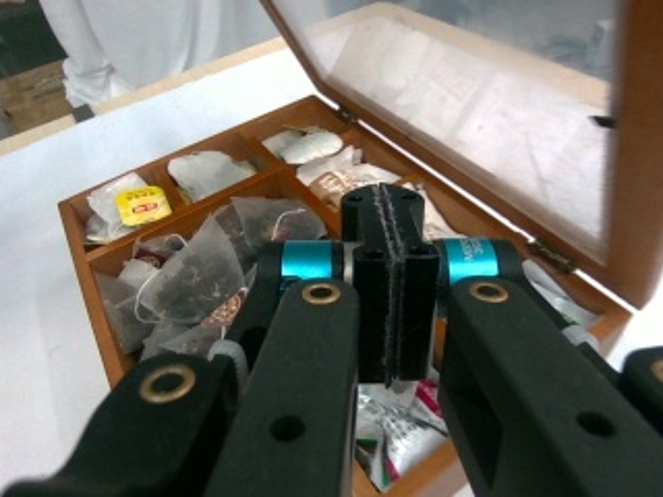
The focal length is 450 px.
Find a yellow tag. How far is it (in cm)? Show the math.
Location: (141, 201)
Edge pixels: (119, 212), (164, 197)
Size in the image = √((164 - 119)² + (212 - 197)²) = 47 px
True size ≈ 2.7 cm
Distance from the camera = focal length × true size / size in the image = 450 × 2.7 / 47 = 25.9 cm
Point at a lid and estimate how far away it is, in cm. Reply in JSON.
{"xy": [475, 77], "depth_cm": 16.7}
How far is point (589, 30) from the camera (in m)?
0.107
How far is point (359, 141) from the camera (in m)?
0.299
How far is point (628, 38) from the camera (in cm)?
9.6
